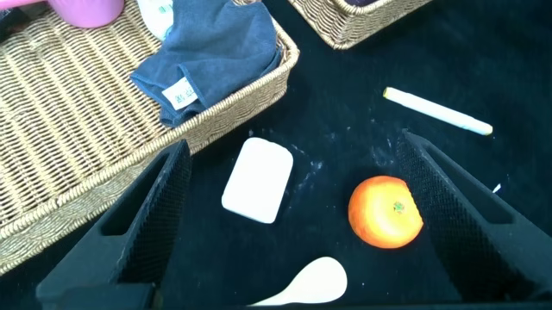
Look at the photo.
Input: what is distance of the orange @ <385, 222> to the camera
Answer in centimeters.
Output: around 26.7 cm
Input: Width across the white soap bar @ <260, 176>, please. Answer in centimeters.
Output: around 5.9 cm
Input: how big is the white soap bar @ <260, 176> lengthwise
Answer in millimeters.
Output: around 85 mm
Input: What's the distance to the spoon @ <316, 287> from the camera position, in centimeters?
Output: around 27.8 cm
